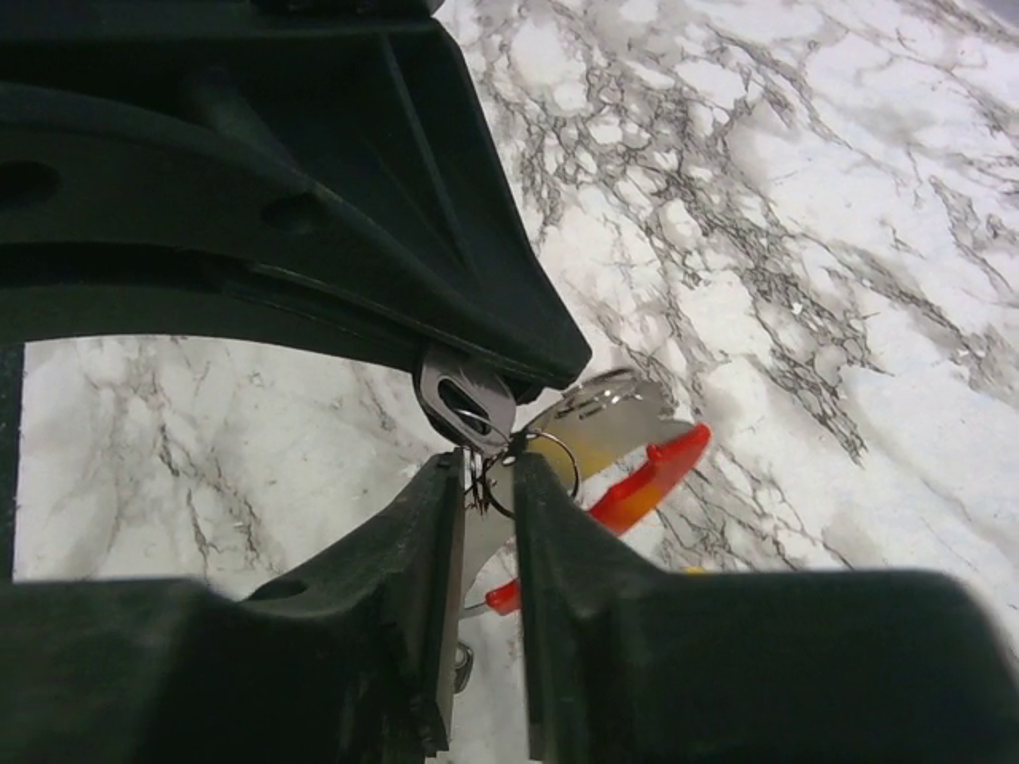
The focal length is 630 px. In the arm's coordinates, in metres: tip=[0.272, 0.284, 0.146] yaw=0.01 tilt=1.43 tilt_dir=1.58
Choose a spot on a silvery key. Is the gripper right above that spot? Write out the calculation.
Silvery key: pixel (465, 403)
Where the gripper would land: (489, 468)
Error right in the picture: about -0.004 m
Error up in the picture: about 0.001 m
Picture right, in the arm's axes = (cos(yaw), sin(yaw)) = (cos(0.01), sin(0.01)) = (1.000, 0.010)
Picture up, in the arm's axes = (-sin(yaw), cos(yaw)) = (-0.010, 1.000)
Move = error right * picture right + error up * picture up = -0.004 * (1.000, 0.010) + 0.001 * (-0.010, 1.000) = (-0.004, 0.001) m
New position = tip + move = (0.272, 0.284) + (-0.004, 0.001) = (0.268, 0.285) m
Distance to move = sqrt((-0.004)^2 + 0.001^2) = 0.004 m
Lined up (within 0.02 m)? 0.004 < 0.02, so yes
